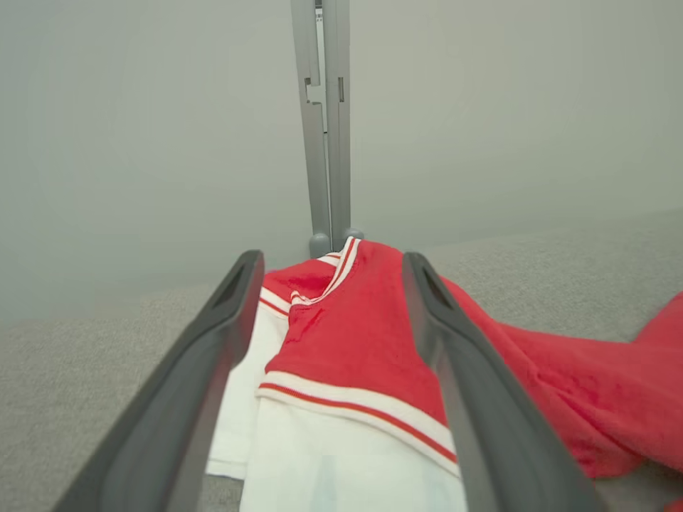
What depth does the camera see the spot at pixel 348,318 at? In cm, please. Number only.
24.5
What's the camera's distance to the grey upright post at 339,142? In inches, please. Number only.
22.4
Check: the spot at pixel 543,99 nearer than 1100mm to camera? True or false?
True
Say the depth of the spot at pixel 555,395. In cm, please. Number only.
17.2
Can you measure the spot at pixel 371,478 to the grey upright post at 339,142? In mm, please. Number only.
496
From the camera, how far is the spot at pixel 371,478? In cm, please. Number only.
17.0
